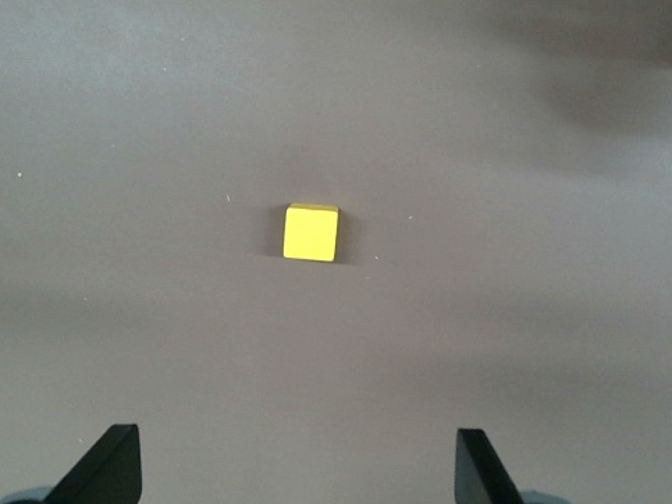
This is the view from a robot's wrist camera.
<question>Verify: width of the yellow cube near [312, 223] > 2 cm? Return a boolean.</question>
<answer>True</answer>
